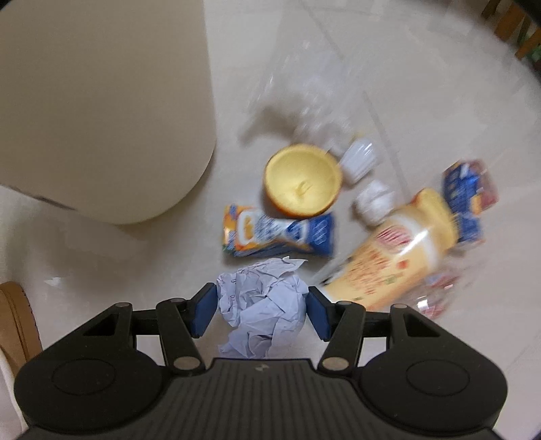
Along the viewing direction, how far away is point (464, 240)? Tell me briefly. Point (464, 240) lies at roughly 23.2 cm from the camera.
For point (435, 116) and point (211, 257), which is farther from the camera? Use a full sentence. In terms of distance to the camera, between point (435, 116) and point (211, 257) the larger belongs to point (435, 116).
Order point (330, 137) and point (438, 249) by distance to the camera: which is closest? Use a full sentence. For point (330, 137) versus point (438, 249), closer to the camera is point (438, 249).
How far from the camera would you say point (135, 211) is? Tell me briefly. Measured from the camera, point (135, 211) is 19.9 cm away.
Looking at this photo, what's the depth of point (418, 181)? Use a full sentence. The estimated depth of point (418, 181) from the camera is 28.0 cm.
So how far is point (464, 240) from point (211, 257)? Use a full sentence. The actual distance between point (464, 240) and point (211, 257) is close to 30.0 cm.
